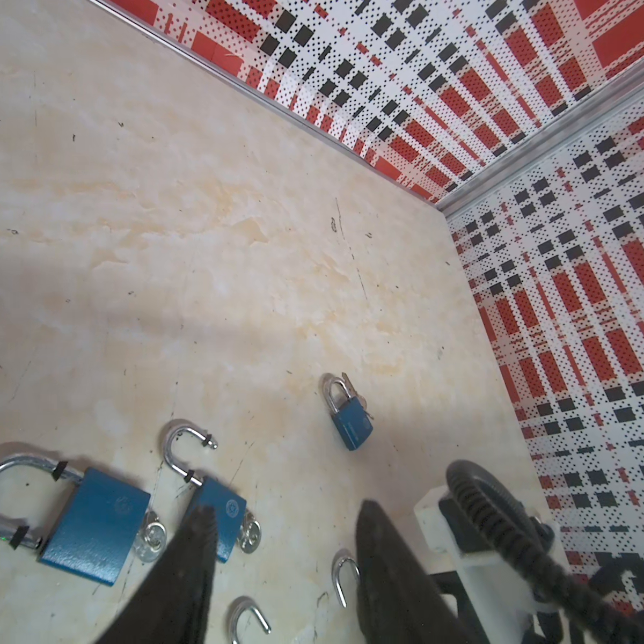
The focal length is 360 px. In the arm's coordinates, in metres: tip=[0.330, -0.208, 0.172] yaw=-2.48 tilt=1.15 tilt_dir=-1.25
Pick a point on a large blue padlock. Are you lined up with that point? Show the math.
Large blue padlock: at (97, 519)
Spot straight below the gripper: (120, 550)
Offset right in the image ≈ -0.015 m
Offset up in the image ≈ 0.013 m
Image right, in the arm's axes = (cos(yaw), sin(yaw)) = (cos(-2.48), sin(-2.48)) = (-0.789, -0.614)
Image up, in the arm's axes = (-sin(yaw), cos(yaw)) = (0.614, -0.789)
Move = offset right × image right + offset up × image up = -0.015 × (-0.789, -0.614) + 0.013 × (0.614, -0.789) = (0.020, -0.001) m
New position = tip + move = (0.330, -0.208) + (0.020, -0.001) = (0.350, -0.209) m
Length of the move = √(0.020² + (-0.001)²) = 0.02002 m
Lined up (within 0.02 m)? 0.02002 ≥ 0.02, so no
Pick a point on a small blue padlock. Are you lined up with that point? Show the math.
Small blue padlock: at (351, 424)
Spot straight below the gripper: (120, 550)
Offset right in the image ≈ 0.187 m
Offset up in the image ≈ 0.097 m
Image right, in the arm's axes = (cos(yaw), sin(yaw)) = (cos(-2.48), sin(-2.48)) = (-0.789, -0.614)
Image up, in the arm's axes = (-sin(yaw), cos(yaw)) = (0.614, -0.789)
Move = offset right × image right + offset up × image up = 0.187 × (-0.789, -0.614) + 0.097 × (0.614, -0.789) = (-0.088, -0.191) m
New position = tip + move = (0.330, -0.208) + (-0.088, -0.191) = (0.242, -0.399) m
Length of the move = √((-0.088)² + (-0.191)²) = 0.210 m
Lined up (within 0.02 m)? 0.210 ≥ 0.02, so no
